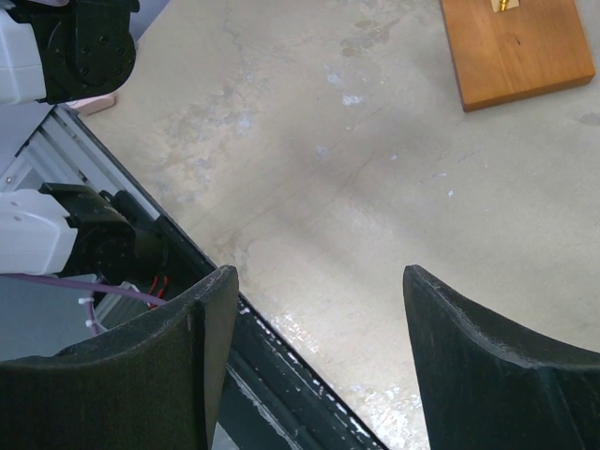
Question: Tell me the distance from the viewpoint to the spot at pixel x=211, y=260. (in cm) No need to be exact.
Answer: The spot at pixel x=211, y=260 sits about 49 centimetres away.

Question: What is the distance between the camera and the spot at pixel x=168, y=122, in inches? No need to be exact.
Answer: Roughly 22 inches.

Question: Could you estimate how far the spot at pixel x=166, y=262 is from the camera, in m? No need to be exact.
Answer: It's roughly 0.49 metres from the lens.

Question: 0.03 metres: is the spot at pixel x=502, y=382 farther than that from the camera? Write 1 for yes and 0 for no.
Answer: 1

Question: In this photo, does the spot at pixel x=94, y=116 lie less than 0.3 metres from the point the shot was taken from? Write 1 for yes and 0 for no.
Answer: 0

